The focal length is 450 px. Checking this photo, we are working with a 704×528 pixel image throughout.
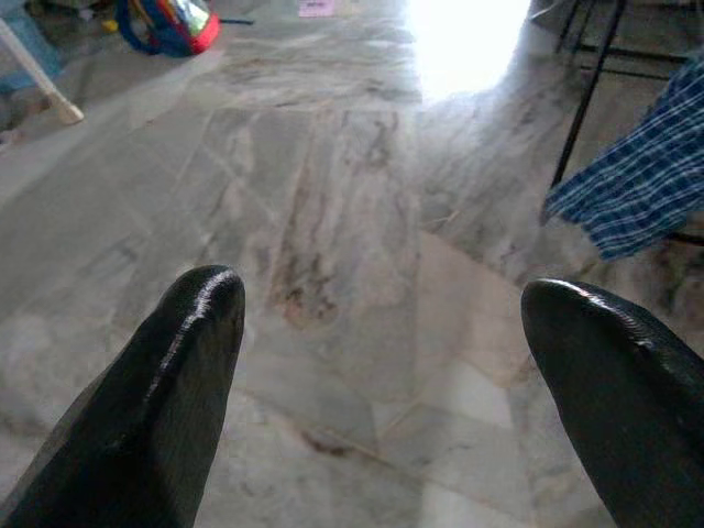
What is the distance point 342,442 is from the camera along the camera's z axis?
76.9 centimetres

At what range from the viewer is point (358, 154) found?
1189 mm

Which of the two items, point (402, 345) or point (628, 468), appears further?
point (402, 345)

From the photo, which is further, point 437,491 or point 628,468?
point 437,491

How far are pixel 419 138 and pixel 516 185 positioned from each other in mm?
294

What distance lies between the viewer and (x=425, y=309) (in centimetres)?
91.5

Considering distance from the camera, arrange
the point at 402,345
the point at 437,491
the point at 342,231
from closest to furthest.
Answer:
the point at 437,491 < the point at 402,345 < the point at 342,231

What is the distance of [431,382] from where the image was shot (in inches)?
32.73

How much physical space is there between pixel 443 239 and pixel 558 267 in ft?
0.830

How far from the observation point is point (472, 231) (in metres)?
1.031

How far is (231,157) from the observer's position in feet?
3.881

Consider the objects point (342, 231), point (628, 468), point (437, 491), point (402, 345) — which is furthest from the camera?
point (342, 231)

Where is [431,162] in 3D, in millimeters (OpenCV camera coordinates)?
(187, -273, 1171)

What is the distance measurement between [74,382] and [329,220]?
2.001ft

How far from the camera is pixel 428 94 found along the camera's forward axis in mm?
1352

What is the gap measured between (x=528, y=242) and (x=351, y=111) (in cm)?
63.8

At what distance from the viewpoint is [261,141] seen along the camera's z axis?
122.3 centimetres

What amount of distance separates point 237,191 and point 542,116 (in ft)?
2.903

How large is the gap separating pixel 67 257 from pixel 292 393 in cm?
61.2

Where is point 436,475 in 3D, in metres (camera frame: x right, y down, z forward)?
(0.125, 0.346, 0.739)

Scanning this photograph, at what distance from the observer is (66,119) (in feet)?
4.182

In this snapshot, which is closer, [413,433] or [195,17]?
[413,433]

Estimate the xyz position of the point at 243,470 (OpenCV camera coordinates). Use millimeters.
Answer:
(-195, 339, 742)
